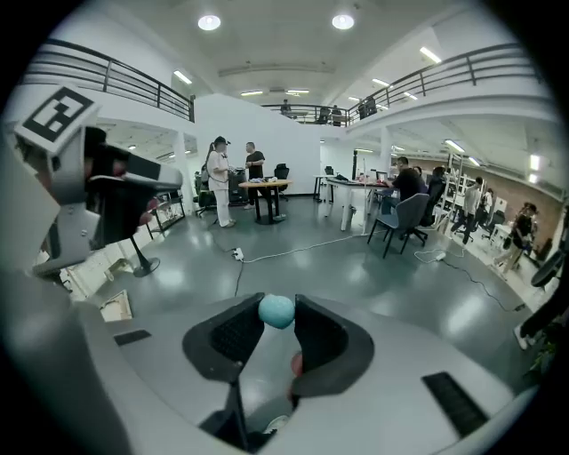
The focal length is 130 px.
How much distance lies between the spot at pixel (227, 231) and the spot at pixel (403, 297), point to point?
A. 8.2 metres B. 4.5 metres C. 2.5 metres D. 1.4 metres
C
Would the spot at pixel (332, 166) be farther from the viewpoint than the spot at pixel (227, 231)?
A. No B. Yes
B
Out of the spot at pixel (228, 122) and the spot at pixel (323, 108), which one is the farther away?
A. the spot at pixel (228, 122) B. the spot at pixel (323, 108)
B
What's the 3D distance the spot at pixel (228, 122) to the spot at pixel (196, 235)?
A. 3.4 metres B. 2.3 metres C. 5.0 metres
A
